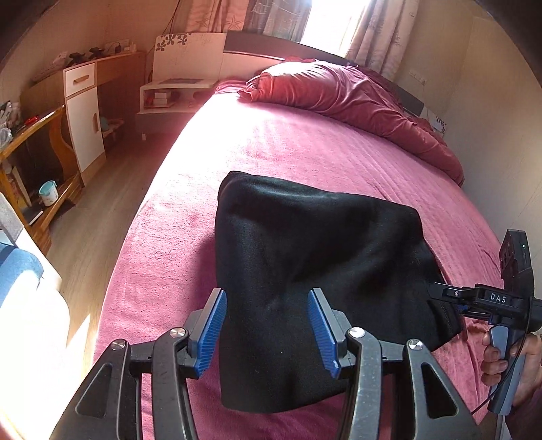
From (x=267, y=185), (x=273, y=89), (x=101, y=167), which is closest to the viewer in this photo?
(x=267, y=185)

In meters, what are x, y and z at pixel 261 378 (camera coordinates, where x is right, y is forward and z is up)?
(-0.003, 0.114, -0.094)

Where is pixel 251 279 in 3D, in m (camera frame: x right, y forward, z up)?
(-0.012, 0.164, -0.035)

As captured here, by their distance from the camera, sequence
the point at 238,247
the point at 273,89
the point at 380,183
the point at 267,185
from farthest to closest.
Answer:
1. the point at 273,89
2. the point at 380,183
3. the point at 267,185
4. the point at 238,247

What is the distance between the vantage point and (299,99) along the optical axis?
77.6cm

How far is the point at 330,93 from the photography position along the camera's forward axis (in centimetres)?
76.4

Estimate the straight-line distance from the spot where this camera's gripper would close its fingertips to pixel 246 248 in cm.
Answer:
5.9

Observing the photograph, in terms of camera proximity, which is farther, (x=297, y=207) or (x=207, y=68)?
(x=207, y=68)

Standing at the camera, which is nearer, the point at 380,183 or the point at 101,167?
the point at 380,183

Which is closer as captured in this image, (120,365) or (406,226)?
(120,365)

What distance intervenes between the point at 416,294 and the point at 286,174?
0.306 metres

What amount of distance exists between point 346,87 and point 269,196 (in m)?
0.991

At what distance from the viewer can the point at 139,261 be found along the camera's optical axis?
226mm

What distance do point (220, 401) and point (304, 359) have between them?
0.099m

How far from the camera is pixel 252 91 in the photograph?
0.748 meters

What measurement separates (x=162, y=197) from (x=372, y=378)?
13.42 inches

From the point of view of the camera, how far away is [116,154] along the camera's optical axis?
112.2 centimetres

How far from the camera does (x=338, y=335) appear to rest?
73mm

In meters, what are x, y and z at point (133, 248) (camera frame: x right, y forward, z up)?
(-0.178, 0.237, -0.016)

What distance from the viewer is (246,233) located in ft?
0.631

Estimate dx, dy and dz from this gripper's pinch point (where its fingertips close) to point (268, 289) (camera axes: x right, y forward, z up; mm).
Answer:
(2, 32, -8)

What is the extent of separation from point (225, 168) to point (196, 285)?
0.775 feet

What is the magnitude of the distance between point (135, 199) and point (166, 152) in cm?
49.9

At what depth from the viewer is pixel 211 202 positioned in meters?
0.309

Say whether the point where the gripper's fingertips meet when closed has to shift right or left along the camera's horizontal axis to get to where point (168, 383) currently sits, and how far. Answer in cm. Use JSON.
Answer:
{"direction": "left", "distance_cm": 3.0}

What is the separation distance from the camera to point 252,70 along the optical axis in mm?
1185

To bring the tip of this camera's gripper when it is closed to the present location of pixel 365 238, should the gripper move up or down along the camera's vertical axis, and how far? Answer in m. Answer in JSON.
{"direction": "up", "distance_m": 0.033}
